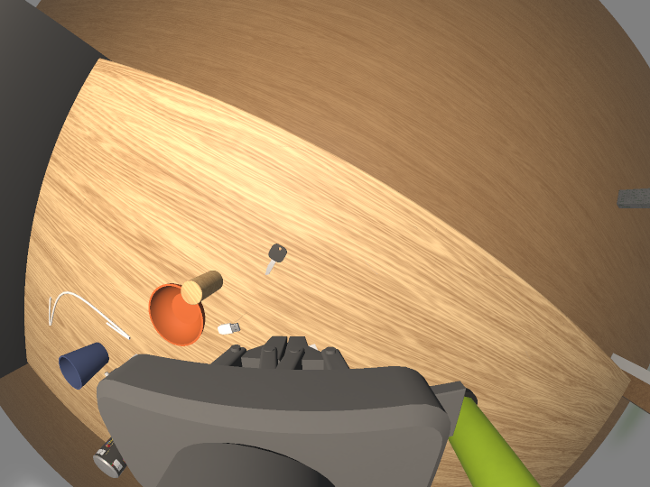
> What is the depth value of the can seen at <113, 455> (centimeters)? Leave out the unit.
31.9
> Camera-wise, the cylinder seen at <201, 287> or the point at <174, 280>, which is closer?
cylinder seen at <201, 287>
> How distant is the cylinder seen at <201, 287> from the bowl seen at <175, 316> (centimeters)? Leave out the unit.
12.8
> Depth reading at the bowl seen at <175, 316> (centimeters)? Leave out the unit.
36.7
